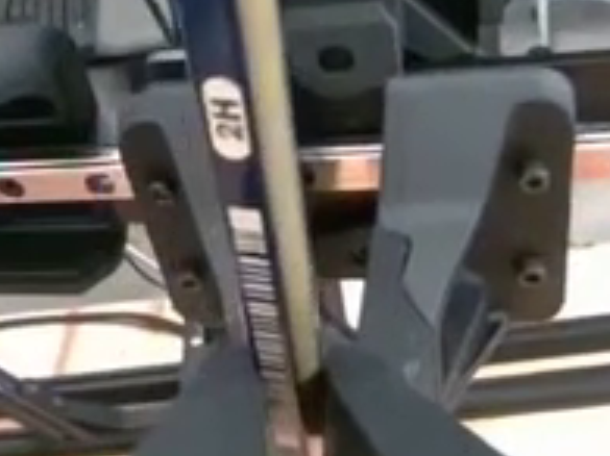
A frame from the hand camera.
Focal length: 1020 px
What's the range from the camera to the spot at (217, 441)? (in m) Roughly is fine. 0.08 meters, roughly.
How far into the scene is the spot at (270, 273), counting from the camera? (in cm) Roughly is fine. That's 9 centimeters.
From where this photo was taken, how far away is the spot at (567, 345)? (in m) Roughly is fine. Around 0.76 meters.
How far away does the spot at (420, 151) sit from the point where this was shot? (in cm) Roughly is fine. 17 centimeters.
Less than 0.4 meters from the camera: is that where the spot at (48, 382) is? no
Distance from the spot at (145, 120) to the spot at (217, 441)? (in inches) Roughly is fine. They're about 4 inches apart.
